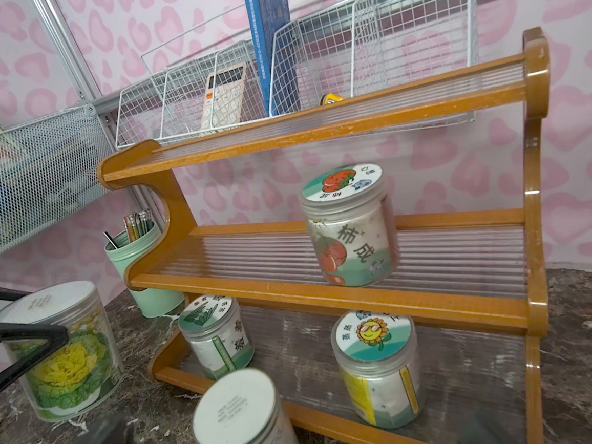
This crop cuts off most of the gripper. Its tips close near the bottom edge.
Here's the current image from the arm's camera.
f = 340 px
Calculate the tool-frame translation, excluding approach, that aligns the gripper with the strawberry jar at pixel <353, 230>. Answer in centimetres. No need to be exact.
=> 5 centimetres right, then 4 centimetres down
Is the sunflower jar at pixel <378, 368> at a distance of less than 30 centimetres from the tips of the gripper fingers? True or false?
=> True
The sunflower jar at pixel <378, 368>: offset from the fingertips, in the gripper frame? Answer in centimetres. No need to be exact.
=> 8 centimetres right, then 15 centimetres down, then 17 centimetres forward
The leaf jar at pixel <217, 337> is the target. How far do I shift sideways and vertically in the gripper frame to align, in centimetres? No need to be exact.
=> 10 centimetres left, then 22 centimetres down
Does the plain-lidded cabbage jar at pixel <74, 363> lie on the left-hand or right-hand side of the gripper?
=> Left
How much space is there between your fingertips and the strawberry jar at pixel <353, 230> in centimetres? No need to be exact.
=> 22 centimetres
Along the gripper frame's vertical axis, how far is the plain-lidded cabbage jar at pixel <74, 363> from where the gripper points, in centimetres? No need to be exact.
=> 15 centimetres down
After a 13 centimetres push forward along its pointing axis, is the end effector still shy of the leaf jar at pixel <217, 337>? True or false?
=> True
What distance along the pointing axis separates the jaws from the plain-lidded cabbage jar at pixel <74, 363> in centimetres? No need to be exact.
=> 17 centimetres
